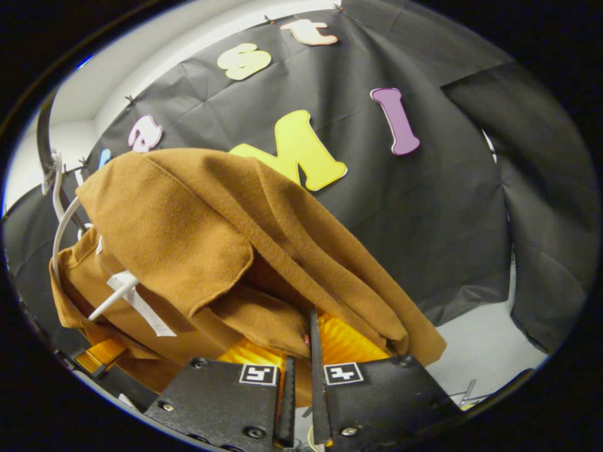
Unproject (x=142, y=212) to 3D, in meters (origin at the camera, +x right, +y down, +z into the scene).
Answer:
(-0.088, -0.009, 0.086)

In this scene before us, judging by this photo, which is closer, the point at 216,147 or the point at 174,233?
the point at 174,233

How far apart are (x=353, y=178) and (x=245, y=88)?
52.0cm

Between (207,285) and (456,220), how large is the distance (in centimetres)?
95.7

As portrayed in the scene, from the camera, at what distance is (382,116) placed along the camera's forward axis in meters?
0.558

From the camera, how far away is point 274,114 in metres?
0.553

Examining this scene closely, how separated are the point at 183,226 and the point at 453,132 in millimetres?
912

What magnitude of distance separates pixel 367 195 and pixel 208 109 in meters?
0.650

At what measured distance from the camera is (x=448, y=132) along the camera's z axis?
0.550 m

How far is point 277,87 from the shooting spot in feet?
1.722

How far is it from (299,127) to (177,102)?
501 millimetres

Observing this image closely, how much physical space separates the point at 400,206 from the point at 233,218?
2.309ft

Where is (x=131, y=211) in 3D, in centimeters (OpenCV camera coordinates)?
(-9.7, -1.0, 8.5)

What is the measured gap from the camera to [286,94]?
53.4cm

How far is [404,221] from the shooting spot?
2.287 feet

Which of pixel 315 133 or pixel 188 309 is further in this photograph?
pixel 315 133

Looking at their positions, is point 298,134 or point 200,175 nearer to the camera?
point 200,175

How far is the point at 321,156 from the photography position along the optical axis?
59.6 cm

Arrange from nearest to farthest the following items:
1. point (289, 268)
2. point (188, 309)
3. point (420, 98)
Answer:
point (188, 309)
point (289, 268)
point (420, 98)

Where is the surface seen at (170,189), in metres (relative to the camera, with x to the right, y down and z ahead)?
(-0.071, -0.023, 0.091)

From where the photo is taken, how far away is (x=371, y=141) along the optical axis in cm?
58.9

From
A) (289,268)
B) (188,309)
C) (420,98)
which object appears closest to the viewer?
(188,309)

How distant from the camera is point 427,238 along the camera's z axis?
0.729 meters
